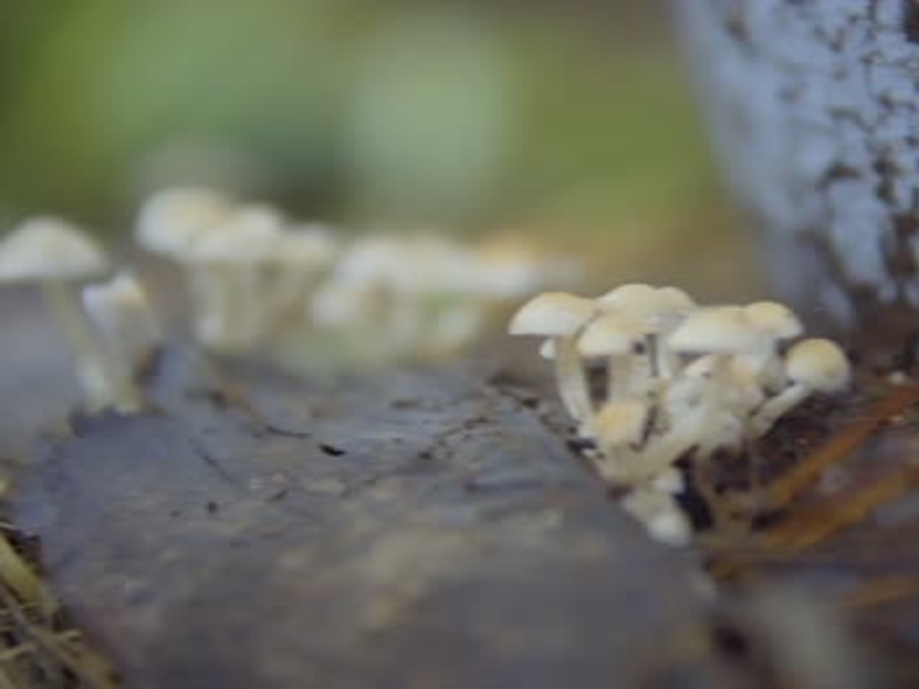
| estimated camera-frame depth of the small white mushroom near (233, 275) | 10.9 in. |
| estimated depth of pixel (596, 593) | 7.4 in. |
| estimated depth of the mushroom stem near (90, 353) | 10.1 in. |
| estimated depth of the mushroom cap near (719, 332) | 7.9 in. |
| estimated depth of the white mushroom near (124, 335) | 10.3 in. |
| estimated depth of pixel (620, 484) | 7.9 in. |
